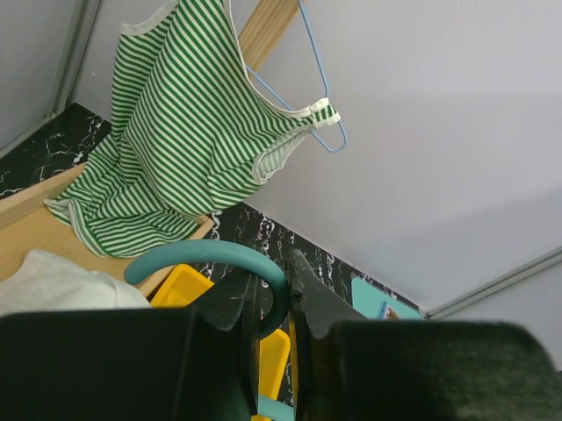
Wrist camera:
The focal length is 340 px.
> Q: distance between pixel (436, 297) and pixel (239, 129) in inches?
approx 35.1 inches
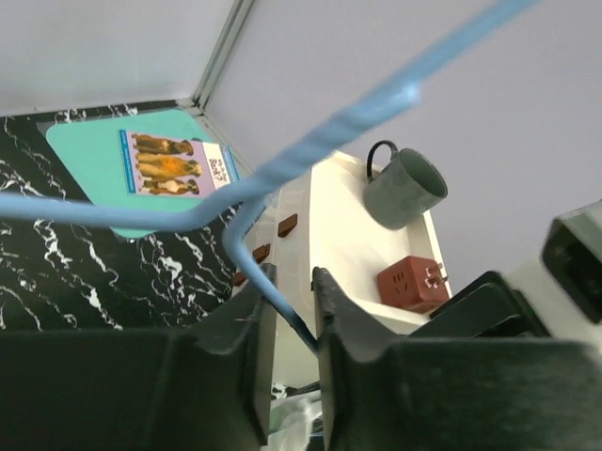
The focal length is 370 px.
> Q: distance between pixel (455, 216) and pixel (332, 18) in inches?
approx 16.9 inches
